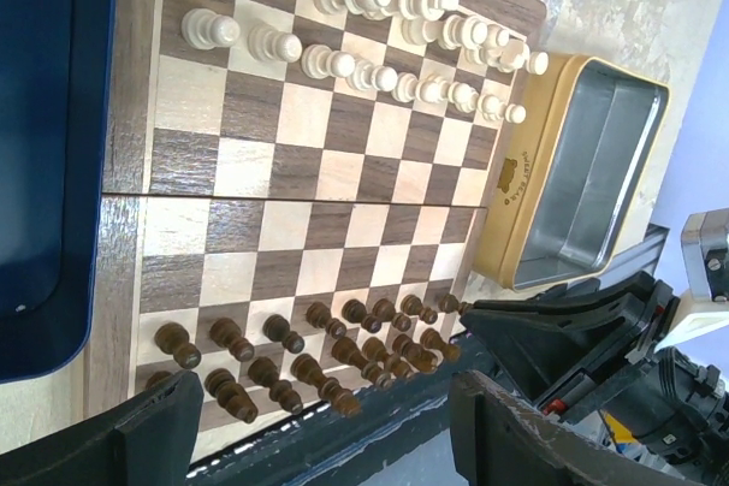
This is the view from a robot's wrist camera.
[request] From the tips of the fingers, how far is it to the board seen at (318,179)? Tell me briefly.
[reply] Close to 16.4 centimeters.
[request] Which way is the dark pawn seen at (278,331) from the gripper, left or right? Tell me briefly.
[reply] Easy: left.
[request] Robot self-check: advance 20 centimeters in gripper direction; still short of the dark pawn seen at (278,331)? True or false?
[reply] false
